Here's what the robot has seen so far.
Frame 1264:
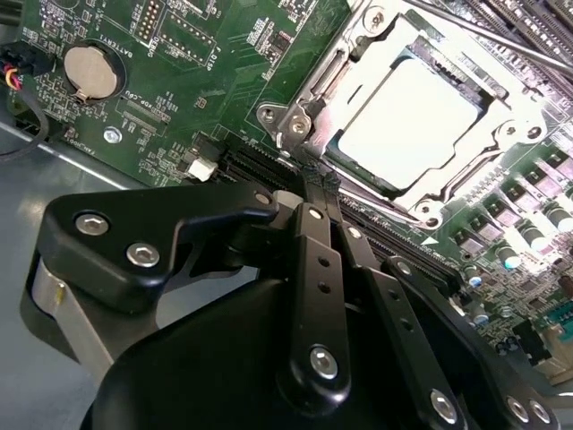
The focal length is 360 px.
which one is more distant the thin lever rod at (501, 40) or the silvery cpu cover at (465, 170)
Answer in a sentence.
The silvery cpu cover is more distant.
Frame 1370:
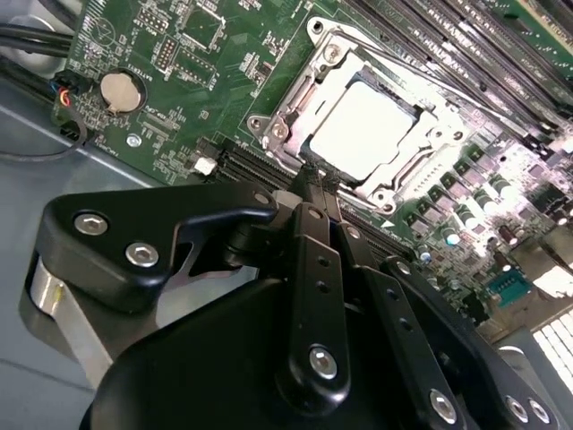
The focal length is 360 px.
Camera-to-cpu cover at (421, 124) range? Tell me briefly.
18.2 cm or so.
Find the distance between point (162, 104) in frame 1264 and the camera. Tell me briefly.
Maybe 14.7 cm.
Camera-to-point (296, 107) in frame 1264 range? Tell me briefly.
Looks like 13.9 cm.
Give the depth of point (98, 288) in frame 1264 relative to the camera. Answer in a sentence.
Its depth is about 6.9 cm.
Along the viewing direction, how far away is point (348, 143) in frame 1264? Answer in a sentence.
That's 14.3 cm.
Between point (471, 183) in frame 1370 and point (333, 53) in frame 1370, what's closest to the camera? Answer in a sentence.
Point (333, 53) in frame 1370 sits closer.
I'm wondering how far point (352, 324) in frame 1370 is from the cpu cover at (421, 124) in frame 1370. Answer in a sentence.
It comes to 13.1 cm.
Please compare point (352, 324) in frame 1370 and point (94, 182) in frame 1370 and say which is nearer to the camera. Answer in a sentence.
Point (352, 324) in frame 1370 is nearer the lens.
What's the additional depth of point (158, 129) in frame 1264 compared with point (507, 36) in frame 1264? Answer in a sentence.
That's about 3.0 cm.
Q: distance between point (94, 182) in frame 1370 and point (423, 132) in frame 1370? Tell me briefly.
About 17.4 cm apart.
